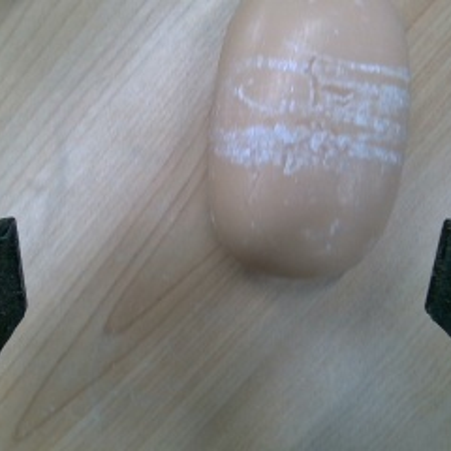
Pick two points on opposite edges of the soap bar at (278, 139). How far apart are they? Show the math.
Real span: about 5.6 cm
Edges: (209, 139), (404, 139)
Span in the image = 404 - 209 = 195 px
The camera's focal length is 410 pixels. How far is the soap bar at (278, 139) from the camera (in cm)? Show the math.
Distance = focal length * real span / span in the image = 410 * 5.6 / 195 = 11.8 cm
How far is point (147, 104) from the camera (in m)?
0.139
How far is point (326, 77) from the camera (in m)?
0.112
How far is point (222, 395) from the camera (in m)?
0.144
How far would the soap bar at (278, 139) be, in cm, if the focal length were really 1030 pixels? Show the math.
Distance = focal length * real span / span in the image = 1030 * 5.6 / 195 = 29.6 cm
